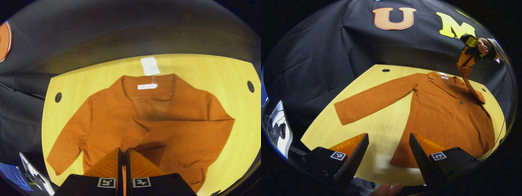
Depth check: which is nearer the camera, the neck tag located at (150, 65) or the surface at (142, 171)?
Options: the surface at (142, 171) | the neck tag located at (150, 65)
the surface at (142, 171)
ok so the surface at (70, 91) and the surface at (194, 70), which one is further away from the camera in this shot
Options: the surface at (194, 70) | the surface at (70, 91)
the surface at (70, 91)
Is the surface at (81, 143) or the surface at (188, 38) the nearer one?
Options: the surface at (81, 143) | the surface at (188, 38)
the surface at (188, 38)
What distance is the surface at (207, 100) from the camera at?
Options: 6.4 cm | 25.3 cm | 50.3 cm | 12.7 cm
25.3 cm
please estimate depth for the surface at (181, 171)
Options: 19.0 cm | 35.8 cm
19.0 cm
